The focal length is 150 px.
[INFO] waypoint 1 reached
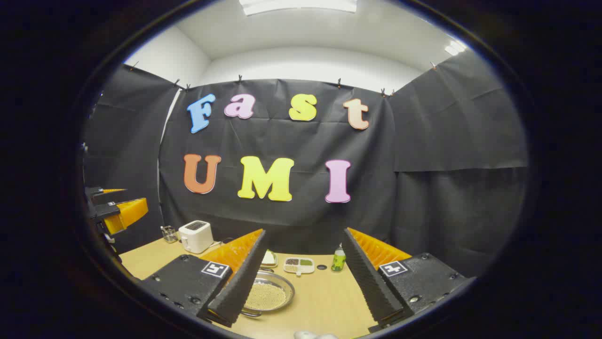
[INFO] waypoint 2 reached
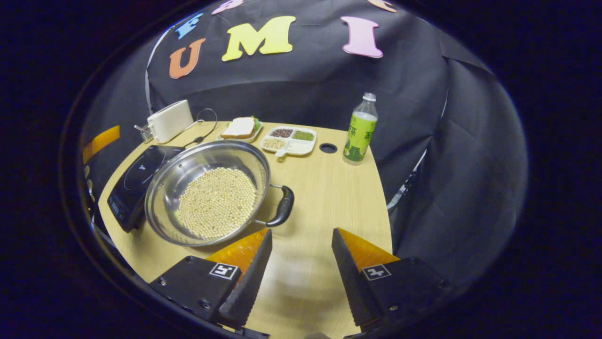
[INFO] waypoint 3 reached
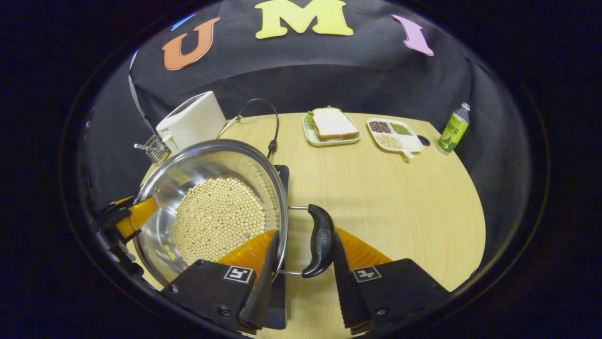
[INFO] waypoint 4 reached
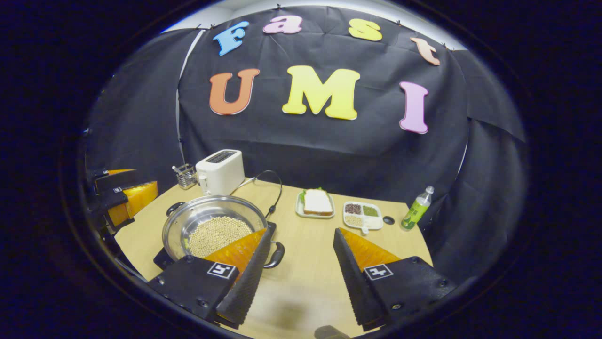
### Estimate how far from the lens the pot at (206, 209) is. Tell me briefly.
Approximately 341 mm.

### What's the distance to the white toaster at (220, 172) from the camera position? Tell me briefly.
Close to 496 mm.

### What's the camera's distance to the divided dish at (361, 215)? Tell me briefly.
Approximately 525 mm.

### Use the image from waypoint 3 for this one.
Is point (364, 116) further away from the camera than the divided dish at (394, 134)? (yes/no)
yes

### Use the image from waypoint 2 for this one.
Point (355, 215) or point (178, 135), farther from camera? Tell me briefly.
Point (178, 135) is the more distant one.

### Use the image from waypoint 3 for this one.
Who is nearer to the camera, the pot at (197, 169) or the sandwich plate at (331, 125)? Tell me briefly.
the pot

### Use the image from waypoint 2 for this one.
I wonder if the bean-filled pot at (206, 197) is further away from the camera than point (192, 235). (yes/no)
yes

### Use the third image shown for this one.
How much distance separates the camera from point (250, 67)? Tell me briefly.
Looks like 393 mm.

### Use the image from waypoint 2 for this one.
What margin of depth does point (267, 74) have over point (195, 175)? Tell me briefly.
About 189 mm.

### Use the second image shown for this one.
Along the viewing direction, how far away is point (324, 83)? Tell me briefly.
It's about 521 mm away.

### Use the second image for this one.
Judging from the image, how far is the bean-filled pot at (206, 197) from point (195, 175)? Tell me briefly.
About 90 mm, straight-line.

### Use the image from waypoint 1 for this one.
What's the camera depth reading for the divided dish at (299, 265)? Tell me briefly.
Approximately 649 mm.

